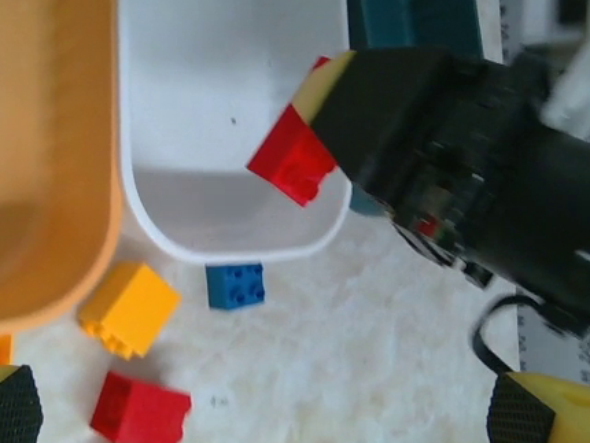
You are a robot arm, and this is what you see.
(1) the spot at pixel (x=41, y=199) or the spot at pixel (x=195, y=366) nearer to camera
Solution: The closer one is the spot at pixel (x=41, y=199).
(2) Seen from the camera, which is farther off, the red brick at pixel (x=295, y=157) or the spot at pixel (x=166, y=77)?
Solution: The spot at pixel (x=166, y=77) is deeper.
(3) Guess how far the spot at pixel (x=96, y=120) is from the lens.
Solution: The camera is 0.241 m from the spot at pixel (x=96, y=120).
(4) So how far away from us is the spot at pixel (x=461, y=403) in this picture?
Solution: Maybe 0.563 m.
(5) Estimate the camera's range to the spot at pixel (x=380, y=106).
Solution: I'd say 0.203 m.
